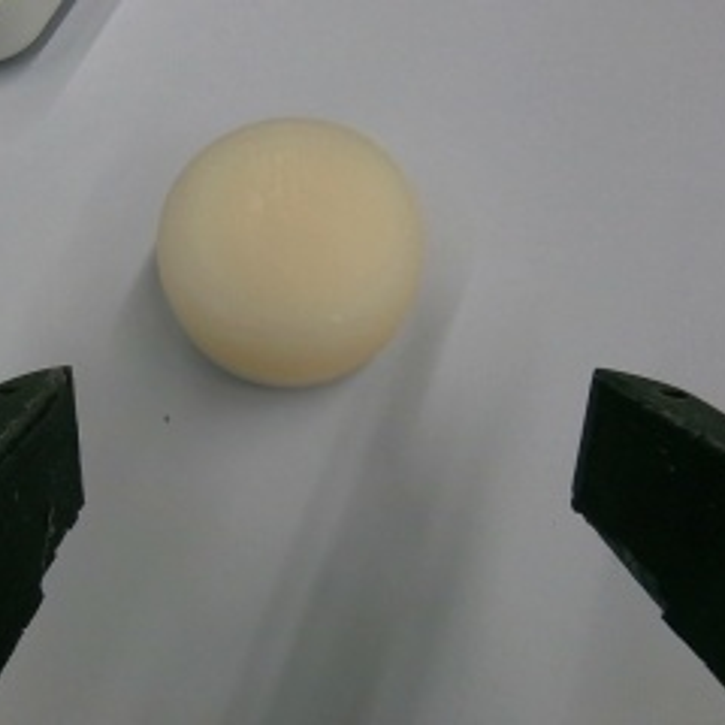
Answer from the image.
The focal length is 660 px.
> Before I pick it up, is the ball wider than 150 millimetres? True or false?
False.
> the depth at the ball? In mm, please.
148 millimetres.
